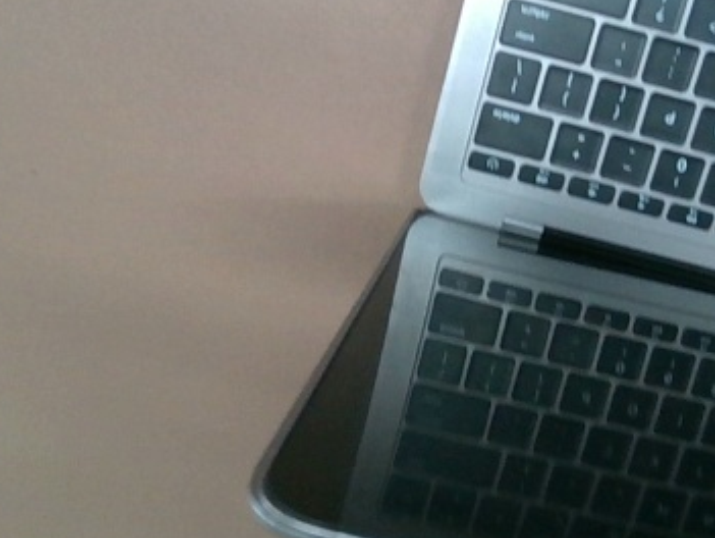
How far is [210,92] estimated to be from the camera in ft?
0.985

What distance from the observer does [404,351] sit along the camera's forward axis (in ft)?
0.628

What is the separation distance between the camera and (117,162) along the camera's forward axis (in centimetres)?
31.5

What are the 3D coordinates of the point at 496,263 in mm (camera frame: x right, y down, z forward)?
(46, -2, 259)

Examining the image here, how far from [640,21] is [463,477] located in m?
0.183

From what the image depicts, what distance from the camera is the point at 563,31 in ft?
0.868

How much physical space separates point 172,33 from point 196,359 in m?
0.128

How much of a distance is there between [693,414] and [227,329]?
7.60 inches

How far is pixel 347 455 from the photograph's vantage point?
149mm

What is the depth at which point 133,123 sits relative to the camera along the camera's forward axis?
0.309 m

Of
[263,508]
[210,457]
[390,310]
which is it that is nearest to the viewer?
[263,508]

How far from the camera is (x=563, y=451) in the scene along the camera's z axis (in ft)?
0.541

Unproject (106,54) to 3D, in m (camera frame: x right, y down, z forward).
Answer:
(-0.092, -0.080, 0.303)

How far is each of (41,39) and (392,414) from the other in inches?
8.67

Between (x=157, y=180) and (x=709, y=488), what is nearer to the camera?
(x=709, y=488)

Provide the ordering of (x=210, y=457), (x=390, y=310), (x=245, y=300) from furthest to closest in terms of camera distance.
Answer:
(x=210, y=457), (x=245, y=300), (x=390, y=310)

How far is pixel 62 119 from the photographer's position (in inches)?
12.34

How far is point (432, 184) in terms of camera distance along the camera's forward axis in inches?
11.43

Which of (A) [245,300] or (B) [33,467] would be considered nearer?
(A) [245,300]

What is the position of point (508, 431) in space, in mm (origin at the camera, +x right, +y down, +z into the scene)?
(32, 34, 168)

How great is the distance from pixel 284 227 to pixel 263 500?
0.609 ft

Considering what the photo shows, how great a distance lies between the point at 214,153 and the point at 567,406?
0.178 meters

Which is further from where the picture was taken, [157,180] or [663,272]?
[157,180]
